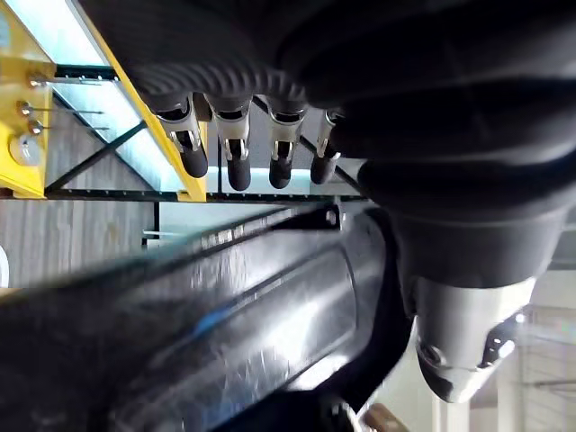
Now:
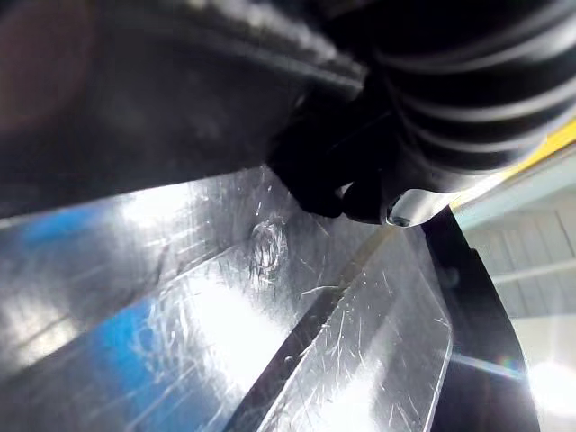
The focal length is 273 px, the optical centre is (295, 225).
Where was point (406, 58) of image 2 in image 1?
on the gripper
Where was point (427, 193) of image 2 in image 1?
moved
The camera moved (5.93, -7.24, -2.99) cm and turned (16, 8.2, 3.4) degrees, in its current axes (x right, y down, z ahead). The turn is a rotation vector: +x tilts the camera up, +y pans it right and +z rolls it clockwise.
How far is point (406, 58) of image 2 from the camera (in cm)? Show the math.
In image 1: it moves with the camera, so can't triangulate
Depth by eye ≈ 4.9 cm
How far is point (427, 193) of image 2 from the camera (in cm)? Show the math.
In image 1: it moved, so can't triangulate
Depth by eye ≈ 8.8 cm
